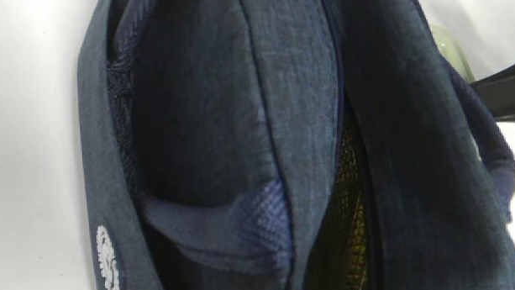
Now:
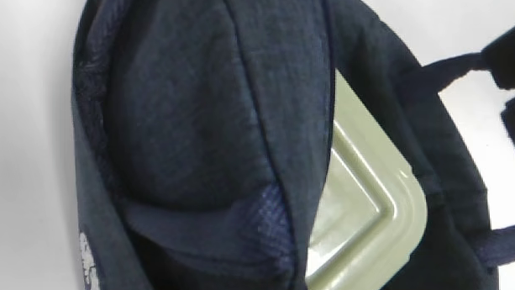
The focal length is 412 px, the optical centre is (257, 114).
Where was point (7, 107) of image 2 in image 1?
[11, 102]
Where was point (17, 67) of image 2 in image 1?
[19, 62]
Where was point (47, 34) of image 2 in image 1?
[49, 28]
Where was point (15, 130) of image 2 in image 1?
[19, 126]
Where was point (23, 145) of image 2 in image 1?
[28, 141]
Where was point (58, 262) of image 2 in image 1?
[64, 257]
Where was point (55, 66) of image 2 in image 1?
[58, 61]
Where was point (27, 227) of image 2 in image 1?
[32, 222]
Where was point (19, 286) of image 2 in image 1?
[26, 280]
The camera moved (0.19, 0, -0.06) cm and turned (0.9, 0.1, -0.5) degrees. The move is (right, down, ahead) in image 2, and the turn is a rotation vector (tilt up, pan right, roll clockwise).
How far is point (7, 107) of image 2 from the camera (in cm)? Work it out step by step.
Same point in image 1: (11, 102)
Lens distortion: small
Without the rotation = (11, 102) rotated by (-0.9, -0.1, 0.5) degrees = (10, 106)
Parallax in x = 10 − 7 = 3 px, too small to triangulate
Estimated depth ≈ 30.0 cm
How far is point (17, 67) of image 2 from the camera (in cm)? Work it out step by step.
Same point in image 1: (19, 62)
Lens distortion: small
Without the rotation = (19, 62) rotated by (-0.9, -0.1, 0.5) degrees = (19, 66)
Parallax in x = 19 − 17 = 2 px, too small to triangulate
Estimated depth ≈ 31.0 cm
